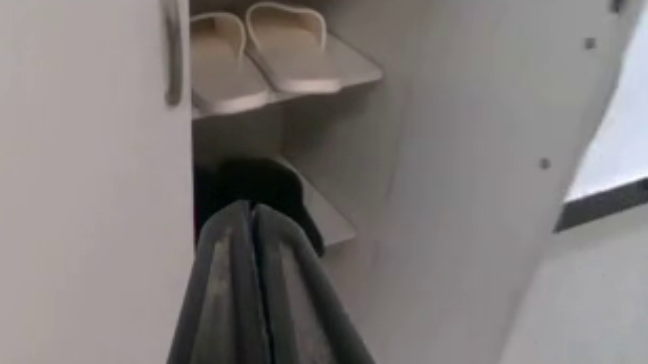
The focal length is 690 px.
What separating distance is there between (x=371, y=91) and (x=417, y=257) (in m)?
0.187

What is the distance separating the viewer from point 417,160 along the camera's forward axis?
748 mm

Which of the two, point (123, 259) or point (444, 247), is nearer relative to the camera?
point (123, 259)

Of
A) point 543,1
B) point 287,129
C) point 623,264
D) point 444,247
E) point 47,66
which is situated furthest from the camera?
point 623,264

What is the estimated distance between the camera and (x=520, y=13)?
617mm

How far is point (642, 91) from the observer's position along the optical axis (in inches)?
55.49

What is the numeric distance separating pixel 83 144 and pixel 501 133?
36.9 centimetres

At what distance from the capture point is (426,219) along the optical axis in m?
0.760

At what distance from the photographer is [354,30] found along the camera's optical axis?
762 mm

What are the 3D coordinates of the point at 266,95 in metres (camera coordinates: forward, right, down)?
(0.680, -0.059, -0.083)

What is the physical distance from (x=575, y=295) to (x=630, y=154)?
382mm

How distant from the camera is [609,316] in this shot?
1242mm

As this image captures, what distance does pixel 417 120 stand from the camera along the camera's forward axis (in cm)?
72.0

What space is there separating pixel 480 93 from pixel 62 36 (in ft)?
1.220

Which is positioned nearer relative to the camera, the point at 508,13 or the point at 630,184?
the point at 508,13

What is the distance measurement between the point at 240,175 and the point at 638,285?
820 millimetres

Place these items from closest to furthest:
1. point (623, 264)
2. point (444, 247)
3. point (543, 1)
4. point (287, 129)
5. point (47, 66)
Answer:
point (47, 66) < point (543, 1) < point (444, 247) < point (287, 129) < point (623, 264)

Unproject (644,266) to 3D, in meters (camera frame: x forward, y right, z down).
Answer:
(1.348, 0.566, 0.157)

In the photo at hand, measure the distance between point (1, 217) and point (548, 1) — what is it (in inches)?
18.38

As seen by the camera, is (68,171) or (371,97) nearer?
(68,171)

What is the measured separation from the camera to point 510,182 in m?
0.667

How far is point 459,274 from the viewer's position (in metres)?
0.747

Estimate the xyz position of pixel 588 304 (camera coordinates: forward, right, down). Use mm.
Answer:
(1258, 443, 213)
